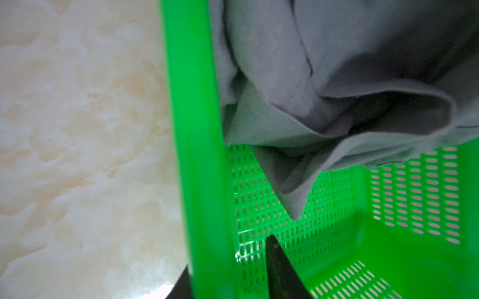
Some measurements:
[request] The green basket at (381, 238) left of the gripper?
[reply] Nope
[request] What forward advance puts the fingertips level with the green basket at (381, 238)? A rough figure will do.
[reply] 0.06 metres along the approach axis.
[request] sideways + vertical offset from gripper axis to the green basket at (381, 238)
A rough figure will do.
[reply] Shift 0.16 metres to the right and 0.08 metres down.
